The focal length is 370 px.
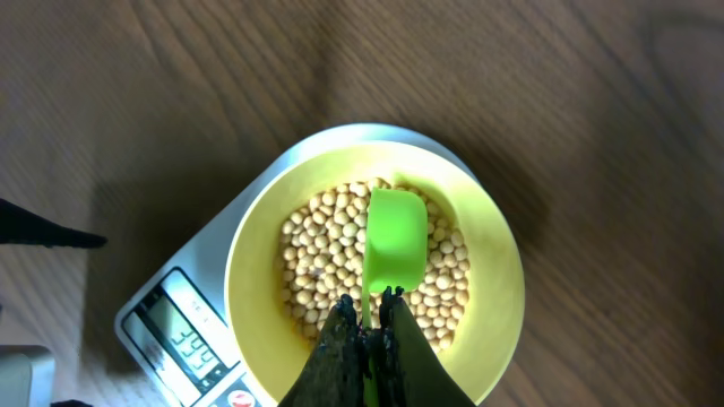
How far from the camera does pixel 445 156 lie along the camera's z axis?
20.1 centimetres

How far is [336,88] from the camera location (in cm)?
24.4

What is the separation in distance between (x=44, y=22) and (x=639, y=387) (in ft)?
1.522

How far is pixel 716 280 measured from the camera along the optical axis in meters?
0.216

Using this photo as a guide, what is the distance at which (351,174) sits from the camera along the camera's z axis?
0.174 meters

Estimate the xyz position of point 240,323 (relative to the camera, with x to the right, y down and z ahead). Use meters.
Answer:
(-0.050, 0.052, 0.154)

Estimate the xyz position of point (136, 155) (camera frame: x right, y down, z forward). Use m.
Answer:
(-0.152, -0.032, 0.250)

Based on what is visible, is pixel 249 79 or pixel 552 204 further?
pixel 249 79

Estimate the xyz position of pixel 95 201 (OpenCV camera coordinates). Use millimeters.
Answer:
(-180, 0, 249)

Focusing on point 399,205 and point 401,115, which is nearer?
point 399,205

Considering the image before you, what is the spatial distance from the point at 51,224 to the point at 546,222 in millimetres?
278

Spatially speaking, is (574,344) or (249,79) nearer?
(574,344)

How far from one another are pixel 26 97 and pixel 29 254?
0.112 metres

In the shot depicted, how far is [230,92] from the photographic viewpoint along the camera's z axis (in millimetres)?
249

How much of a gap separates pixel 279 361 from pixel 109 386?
0.155 meters

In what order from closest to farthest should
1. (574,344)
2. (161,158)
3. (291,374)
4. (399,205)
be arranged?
(399,205), (291,374), (574,344), (161,158)

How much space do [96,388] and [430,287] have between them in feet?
0.751

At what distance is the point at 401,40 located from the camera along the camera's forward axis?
0.244 m

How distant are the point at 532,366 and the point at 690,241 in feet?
0.400

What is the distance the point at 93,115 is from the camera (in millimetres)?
255

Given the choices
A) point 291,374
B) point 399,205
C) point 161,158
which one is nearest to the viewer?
point 399,205

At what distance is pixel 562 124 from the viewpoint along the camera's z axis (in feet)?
0.758

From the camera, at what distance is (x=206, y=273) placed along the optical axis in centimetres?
21.5
